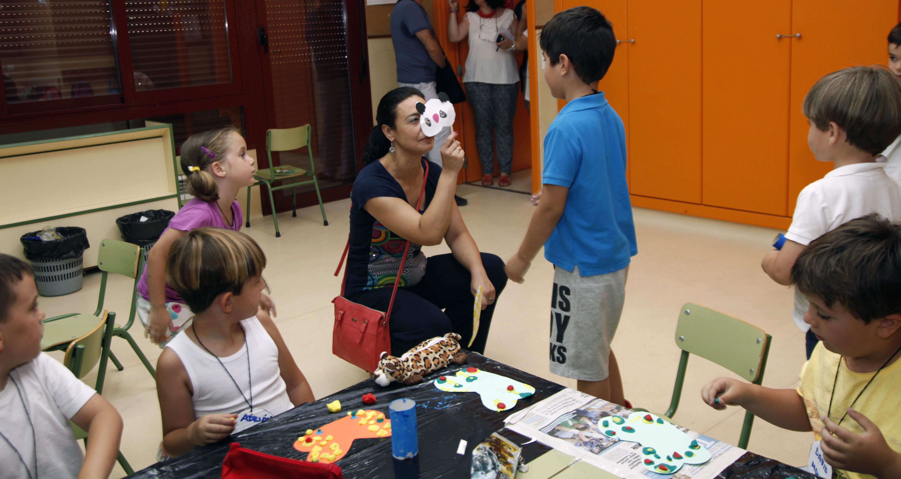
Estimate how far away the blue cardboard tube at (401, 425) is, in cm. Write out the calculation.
Edge pixels: (401, 398), (406, 458)
Physical size ≈ 12.1 cm
Size in pixels = √((406 - 401)² + (458 - 398)²) = 60 px
Focal length ≈ 680 px
Distance = focal length · physical size / size in pixels = 680 · 12.1 / 60 = 137.1 cm
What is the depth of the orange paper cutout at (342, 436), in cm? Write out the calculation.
Edge pixels: (296, 448), (384, 414)
Physical size ≈ 20.8 cm
Size in pixels = √((384 - 296)² + (448 - 414)²) = 94 px
Distance = focal length · physical size / size in pixels = 680 · 20.8 / 94 = 150.5 cm
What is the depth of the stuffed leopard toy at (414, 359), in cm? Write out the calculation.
Edge pixels: (374, 381), (466, 354)
Physical size ≈ 23.9 cm
Size in pixels = √((466 - 374)² + (381 - 354)²) = 96 px
Distance = focal length · physical size / size in pixels = 680 · 23.9 / 96 = 169.3 cm
